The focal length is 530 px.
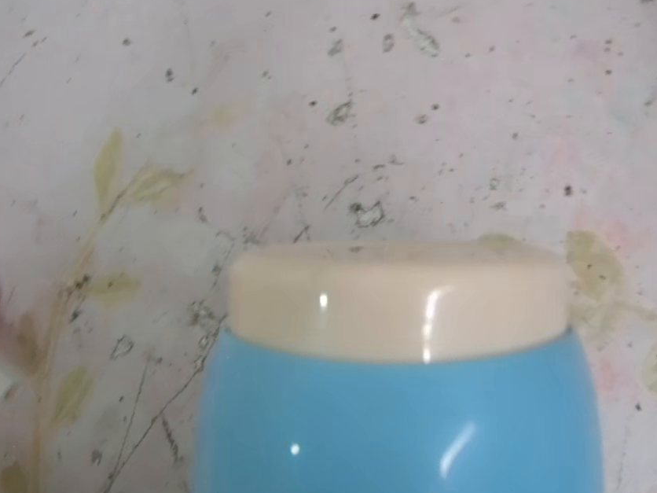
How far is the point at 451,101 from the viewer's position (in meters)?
0.187

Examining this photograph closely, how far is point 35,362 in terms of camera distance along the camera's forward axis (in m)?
0.239

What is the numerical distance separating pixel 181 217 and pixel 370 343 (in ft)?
0.577

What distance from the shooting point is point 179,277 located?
0.219 m

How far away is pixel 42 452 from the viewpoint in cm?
23.6

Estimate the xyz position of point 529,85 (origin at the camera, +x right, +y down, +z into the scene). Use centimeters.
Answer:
(7.2, -5.4, 17.8)

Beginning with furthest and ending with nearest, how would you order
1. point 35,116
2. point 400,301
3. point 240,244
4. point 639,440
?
point 35,116 > point 240,244 > point 639,440 > point 400,301

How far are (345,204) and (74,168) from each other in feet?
0.394

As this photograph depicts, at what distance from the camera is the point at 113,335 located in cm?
22.8

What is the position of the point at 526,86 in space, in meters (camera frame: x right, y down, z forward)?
(0.071, -0.053, 0.178)

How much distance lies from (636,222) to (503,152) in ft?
0.163

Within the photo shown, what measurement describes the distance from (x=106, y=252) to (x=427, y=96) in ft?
0.468

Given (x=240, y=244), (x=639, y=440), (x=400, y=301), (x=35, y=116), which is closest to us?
(x=400, y=301)

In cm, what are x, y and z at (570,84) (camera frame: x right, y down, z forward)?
(8.5, -5.3, 17.3)

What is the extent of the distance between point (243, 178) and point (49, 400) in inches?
4.61

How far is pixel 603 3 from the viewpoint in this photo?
0.171 meters

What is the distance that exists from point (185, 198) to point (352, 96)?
0.077 metres

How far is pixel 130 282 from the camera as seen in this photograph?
0.743 feet

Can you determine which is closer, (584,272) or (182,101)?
(584,272)

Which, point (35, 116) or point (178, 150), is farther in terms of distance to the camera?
point (35, 116)

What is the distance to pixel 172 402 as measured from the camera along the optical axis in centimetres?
21.8

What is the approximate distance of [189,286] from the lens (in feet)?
0.715

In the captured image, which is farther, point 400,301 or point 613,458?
point 613,458
